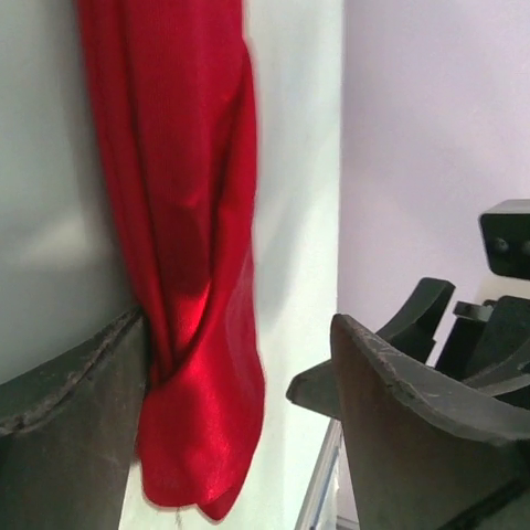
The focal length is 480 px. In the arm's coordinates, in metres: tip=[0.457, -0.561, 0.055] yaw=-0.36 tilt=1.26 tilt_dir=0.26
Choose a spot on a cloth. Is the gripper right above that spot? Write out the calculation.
Cloth: at (169, 69)
Spot straight below the gripper: (226, 321)
Gap right in the image ~ -0.022 m
Gap up in the image ~ 0.073 m
Image right, in the arm's axes = (cos(yaw), sin(yaw)) = (cos(-0.36), sin(-0.36)) = (0.936, -0.352)
Image up, in the arm's axes = (-sin(yaw), cos(yaw)) = (0.352, 0.936)
Move = gap right * image right + gap up * image up = -0.022 * (0.936, -0.352) + 0.073 * (0.352, 0.936) = (0.005, 0.076) m
Goal = tip + move = (0.457, -0.561) + (0.005, 0.076) = (0.462, -0.485) m
Distance to move = sqrt(0.005**2 + 0.076**2) = 0.076 m
Lined up (within 0.02 m)? 0.076 >= 0.02, so no
